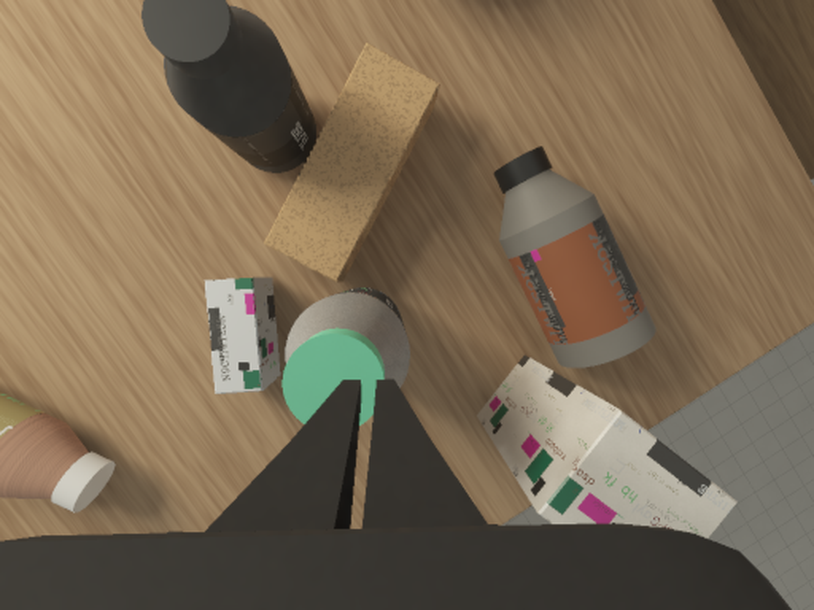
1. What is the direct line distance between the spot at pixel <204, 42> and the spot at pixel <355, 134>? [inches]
3.7 in.
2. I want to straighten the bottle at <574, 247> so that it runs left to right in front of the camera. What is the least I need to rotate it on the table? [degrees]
63 deg.
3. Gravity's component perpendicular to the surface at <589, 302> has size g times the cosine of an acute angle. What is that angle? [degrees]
17 deg.
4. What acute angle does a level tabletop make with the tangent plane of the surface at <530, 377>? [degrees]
90 deg.
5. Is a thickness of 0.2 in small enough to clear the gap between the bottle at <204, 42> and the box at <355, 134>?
Yes.
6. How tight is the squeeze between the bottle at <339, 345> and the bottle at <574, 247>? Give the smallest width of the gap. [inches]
2.8 in.
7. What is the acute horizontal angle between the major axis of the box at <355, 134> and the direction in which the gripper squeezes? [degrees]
62 deg.
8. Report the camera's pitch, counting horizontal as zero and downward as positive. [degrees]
85 deg.
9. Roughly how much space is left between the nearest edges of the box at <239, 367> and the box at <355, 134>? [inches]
0.7 in.
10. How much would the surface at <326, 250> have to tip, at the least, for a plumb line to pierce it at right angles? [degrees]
0 deg.
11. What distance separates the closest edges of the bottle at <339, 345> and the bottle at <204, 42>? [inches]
3.2 in.
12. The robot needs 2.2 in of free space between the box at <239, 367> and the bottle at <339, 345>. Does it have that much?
No.
